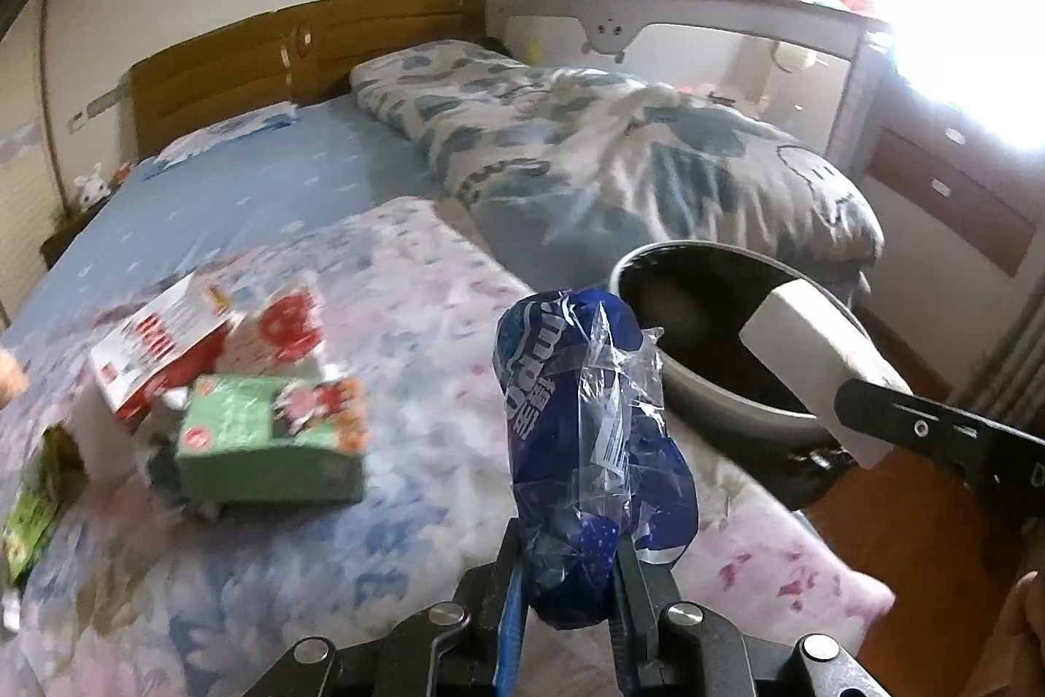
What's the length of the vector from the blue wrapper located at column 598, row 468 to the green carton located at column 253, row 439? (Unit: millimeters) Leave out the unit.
141
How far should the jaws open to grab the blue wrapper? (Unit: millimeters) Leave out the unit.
44
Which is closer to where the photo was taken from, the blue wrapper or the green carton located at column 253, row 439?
blue wrapper
